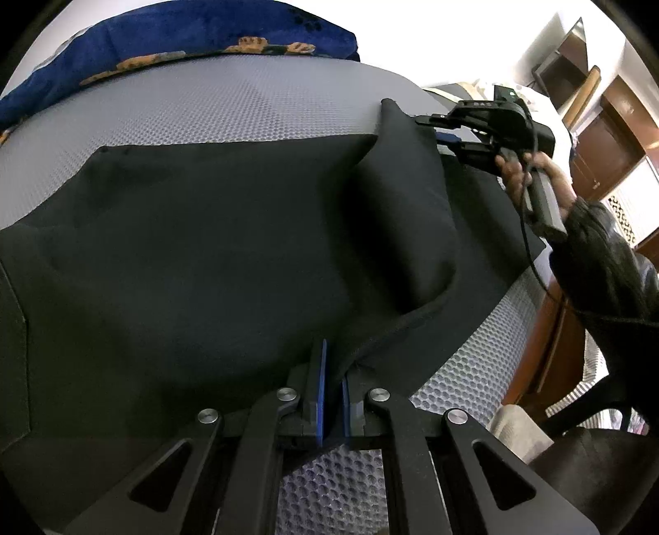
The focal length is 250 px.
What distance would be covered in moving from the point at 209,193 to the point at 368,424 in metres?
0.149

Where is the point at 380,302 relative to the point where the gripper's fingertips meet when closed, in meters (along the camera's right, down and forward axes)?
(0.031, -0.021, 0.022)

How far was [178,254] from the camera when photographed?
11.9 centimetres

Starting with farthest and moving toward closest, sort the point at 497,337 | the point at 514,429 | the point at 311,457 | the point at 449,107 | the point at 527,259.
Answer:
1. the point at 449,107
2. the point at 527,259
3. the point at 497,337
4. the point at 514,429
5. the point at 311,457

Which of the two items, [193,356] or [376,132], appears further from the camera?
[376,132]

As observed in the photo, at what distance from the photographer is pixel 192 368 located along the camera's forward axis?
102 millimetres

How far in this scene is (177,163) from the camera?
0.452 feet

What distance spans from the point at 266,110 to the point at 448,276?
0.232m

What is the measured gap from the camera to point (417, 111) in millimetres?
363

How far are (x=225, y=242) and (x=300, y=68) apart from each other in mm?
355

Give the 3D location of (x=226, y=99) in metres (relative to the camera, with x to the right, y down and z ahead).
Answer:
(-0.110, -0.192, 0.206)

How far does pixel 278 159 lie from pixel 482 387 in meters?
0.226

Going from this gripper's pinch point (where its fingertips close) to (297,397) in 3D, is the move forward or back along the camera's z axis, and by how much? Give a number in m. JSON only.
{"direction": "back", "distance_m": 0.055}

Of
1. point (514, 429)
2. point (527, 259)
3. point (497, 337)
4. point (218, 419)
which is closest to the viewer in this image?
point (218, 419)

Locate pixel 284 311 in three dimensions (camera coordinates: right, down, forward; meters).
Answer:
(-0.023, 0.017, 0.130)

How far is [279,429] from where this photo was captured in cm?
6.4

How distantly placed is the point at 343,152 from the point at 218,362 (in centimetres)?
19.1

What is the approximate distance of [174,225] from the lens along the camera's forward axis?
4.85 inches

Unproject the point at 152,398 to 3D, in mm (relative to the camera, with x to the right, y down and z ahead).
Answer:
(-84, 56, 89)

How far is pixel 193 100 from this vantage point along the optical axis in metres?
0.191

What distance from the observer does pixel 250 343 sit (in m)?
0.117

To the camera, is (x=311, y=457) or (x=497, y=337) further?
(x=497, y=337)

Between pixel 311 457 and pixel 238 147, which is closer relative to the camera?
pixel 311 457

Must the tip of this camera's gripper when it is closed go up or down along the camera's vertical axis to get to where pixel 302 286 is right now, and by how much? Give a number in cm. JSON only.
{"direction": "up", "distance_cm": 3.1}

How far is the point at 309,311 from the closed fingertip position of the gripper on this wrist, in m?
0.021

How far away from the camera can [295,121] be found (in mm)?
219

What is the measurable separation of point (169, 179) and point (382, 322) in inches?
6.35
